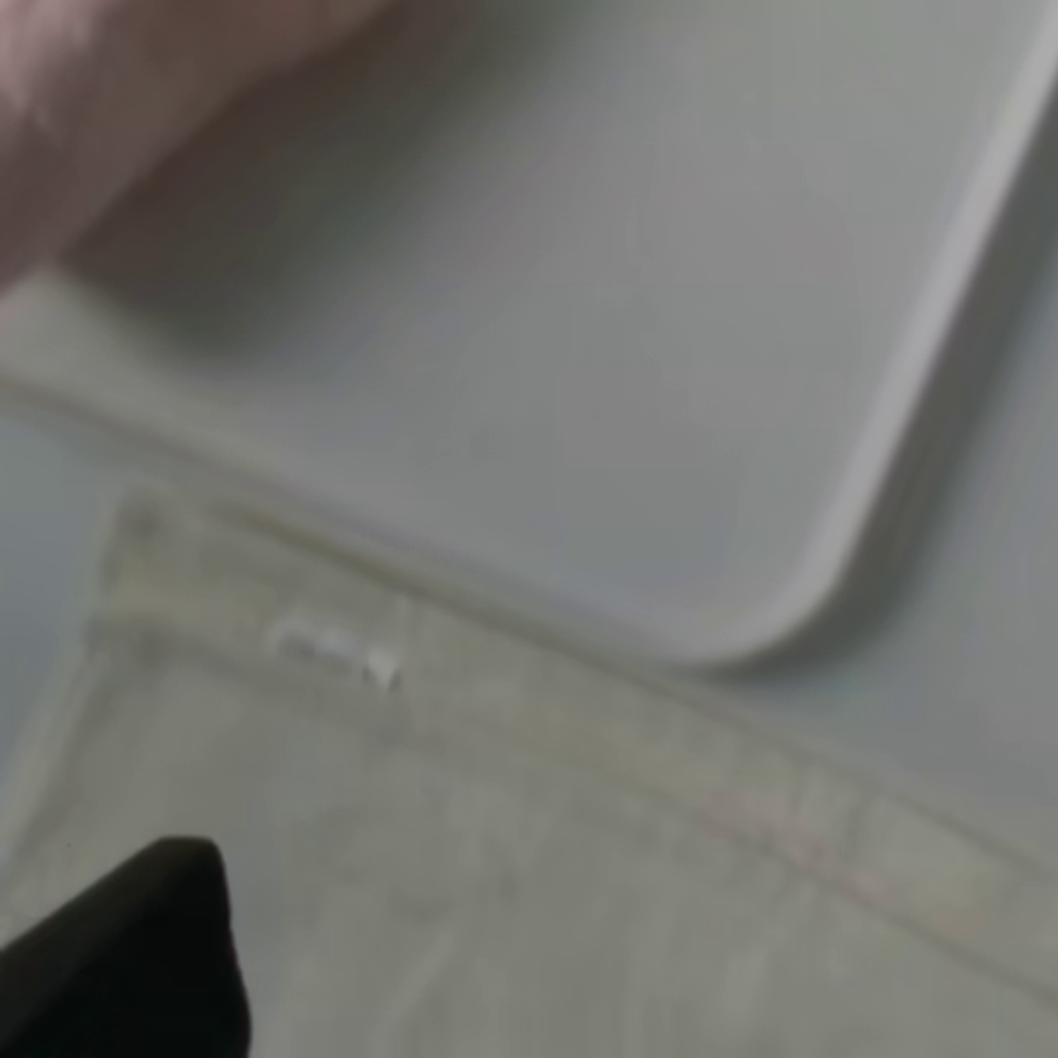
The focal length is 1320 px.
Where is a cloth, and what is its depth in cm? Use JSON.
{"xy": [497, 847], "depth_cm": 27.8}
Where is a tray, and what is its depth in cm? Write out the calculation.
Pixel: (560, 303)
Endpoints: (279, 86), (938, 367)
Span in pixels = √((938 - 279)² + (367 - 86)²) = 716 px
Real span ≈ 15.5 cm
Depth = focal length · real span / span in pixels = 1320 · 15.5 / 716 = 28.6 cm
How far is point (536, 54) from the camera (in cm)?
28.8
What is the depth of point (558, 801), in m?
0.278
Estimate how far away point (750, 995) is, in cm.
27.2
